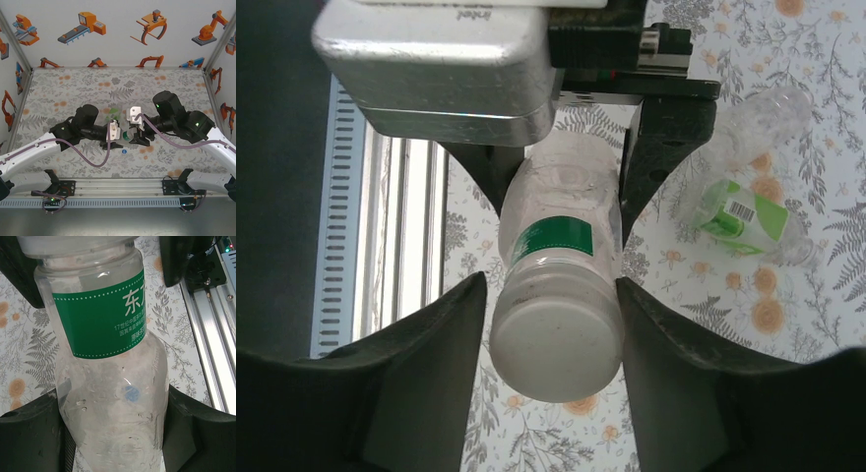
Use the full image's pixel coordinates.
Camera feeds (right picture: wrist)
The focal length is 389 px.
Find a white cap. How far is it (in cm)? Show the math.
Position in the image: (555, 344)
Edge pixels: (556, 263), (556, 401)
Size in pixels = 401 - 263 = 138 px
Actual size ≈ 4.1 cm
Depth = focal length · actual size / size in pixels = 389 · 4.1 / 138 = 11.6 cm
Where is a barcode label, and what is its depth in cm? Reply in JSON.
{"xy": [744, 216], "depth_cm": 39.9}
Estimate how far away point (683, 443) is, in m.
0.072
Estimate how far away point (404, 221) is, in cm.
42.3
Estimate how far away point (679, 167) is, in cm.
46.1
